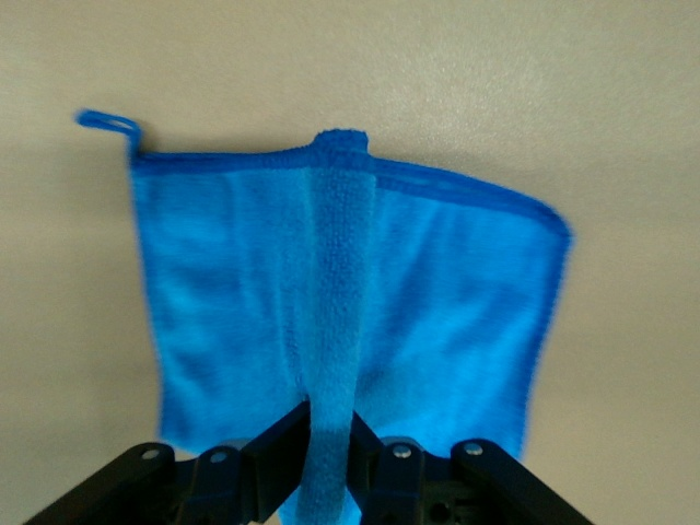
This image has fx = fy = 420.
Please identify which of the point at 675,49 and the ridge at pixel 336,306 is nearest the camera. the ridge at pixel 336,306
